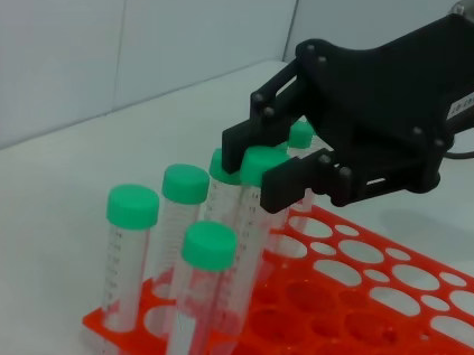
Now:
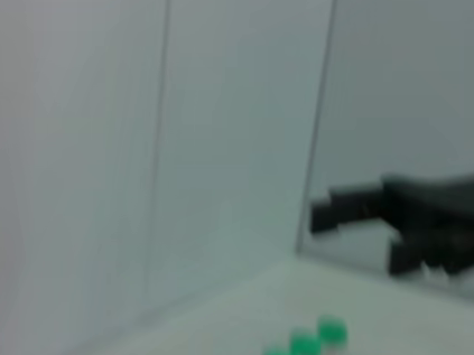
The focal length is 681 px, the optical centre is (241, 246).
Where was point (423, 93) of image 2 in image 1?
out of view
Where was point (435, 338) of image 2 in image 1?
hidden
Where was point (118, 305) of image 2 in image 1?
[85, 85]
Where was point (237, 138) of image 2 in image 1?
out of view
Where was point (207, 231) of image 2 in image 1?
[186, 12]
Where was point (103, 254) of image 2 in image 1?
[69, 22]
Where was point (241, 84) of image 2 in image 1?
out of view
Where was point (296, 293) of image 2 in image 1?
hidden
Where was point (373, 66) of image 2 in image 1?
out of view
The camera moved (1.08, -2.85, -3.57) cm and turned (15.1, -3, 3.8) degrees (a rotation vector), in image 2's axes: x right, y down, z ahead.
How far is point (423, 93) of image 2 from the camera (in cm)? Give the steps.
Match in image 1: out of view, so can't triangulate
Estimated depth ≈ 92.4 cm
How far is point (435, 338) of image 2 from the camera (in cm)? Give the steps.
Match in image 1: hidden, so can't triangulate
Estimated depth ≈ 79.0 cm
